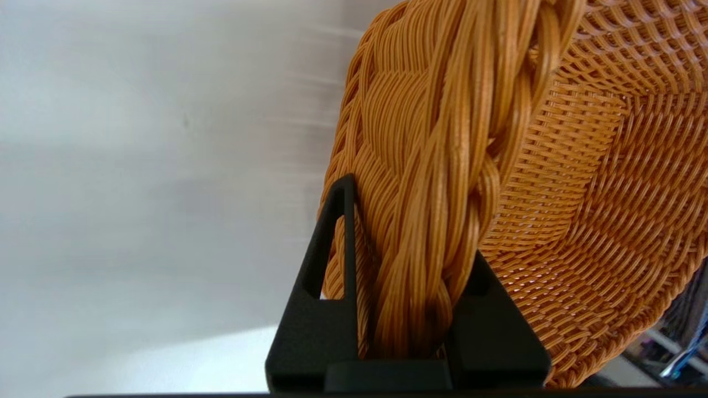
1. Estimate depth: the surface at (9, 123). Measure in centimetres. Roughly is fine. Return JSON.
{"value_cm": 13}
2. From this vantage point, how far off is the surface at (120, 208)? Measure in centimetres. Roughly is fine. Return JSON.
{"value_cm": 16}
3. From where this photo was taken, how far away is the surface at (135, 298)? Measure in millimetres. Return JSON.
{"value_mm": 186}
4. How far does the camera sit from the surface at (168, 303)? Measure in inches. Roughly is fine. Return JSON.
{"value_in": 8}
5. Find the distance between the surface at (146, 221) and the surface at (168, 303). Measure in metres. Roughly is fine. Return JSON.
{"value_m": 0.05}
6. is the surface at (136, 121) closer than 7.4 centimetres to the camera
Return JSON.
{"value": false}
